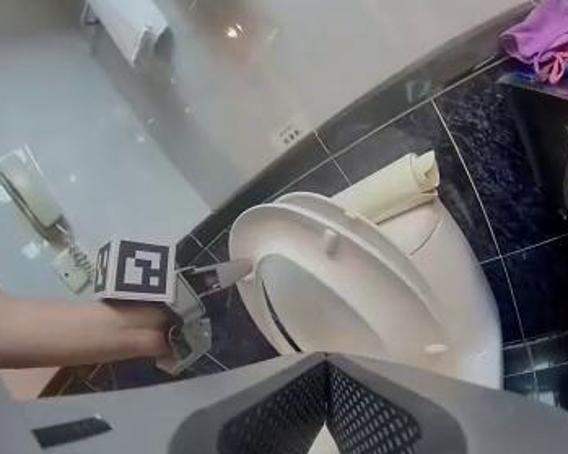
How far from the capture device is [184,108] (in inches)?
24.34

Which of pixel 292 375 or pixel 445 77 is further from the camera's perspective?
pixel 445 77

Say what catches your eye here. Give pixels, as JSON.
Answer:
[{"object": "seat", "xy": [345, 292]}]

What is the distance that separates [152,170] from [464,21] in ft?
2.737

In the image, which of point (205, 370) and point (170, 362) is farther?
point (205, 370)

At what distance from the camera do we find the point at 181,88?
58.5 cm

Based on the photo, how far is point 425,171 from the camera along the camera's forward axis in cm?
36.8

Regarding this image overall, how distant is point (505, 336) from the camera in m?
0.552

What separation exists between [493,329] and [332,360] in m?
0.501

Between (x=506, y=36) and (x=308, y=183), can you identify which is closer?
(x=506, y=36)

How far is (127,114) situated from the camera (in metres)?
0.709

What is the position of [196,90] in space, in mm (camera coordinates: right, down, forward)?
(-228, -337, 570)

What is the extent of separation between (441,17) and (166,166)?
794 mm

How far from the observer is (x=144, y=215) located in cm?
66.3

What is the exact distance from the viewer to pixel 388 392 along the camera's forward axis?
2.63 inches

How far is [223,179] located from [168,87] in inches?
11.68

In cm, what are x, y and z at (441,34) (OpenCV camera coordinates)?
(24.3, -31.9, 28.9)

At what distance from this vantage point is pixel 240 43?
17.89 inches
